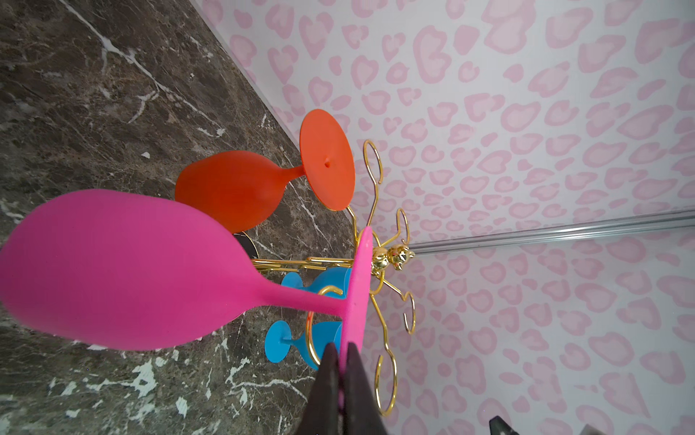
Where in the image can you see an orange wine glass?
(233, 188)

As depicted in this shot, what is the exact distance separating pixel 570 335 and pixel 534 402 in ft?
0.598

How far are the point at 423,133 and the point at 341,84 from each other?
23.0 centimetres

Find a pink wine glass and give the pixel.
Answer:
[112, 264]

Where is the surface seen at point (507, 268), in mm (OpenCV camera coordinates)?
(535, 154, 775)

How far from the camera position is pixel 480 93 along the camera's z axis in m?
0.519

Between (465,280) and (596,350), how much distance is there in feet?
1.055

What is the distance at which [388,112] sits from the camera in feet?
1.919

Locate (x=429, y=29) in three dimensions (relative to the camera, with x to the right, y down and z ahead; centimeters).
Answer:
(16.8, -32.6, 45.4)

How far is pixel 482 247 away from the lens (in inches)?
33.12

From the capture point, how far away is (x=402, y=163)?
688mm

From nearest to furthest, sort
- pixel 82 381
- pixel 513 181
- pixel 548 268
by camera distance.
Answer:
pixel 82 381, pixel 513 181, pixel 548 268

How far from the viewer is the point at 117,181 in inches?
12.66

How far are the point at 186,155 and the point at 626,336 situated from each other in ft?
3.308

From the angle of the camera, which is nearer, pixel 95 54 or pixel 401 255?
pixel 401 255

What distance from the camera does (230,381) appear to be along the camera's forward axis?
1.342 feet

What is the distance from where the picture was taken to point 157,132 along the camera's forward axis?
37.2 cm

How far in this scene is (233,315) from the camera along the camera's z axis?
4.93 inches

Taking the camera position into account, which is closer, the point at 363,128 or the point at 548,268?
the point at 363,128
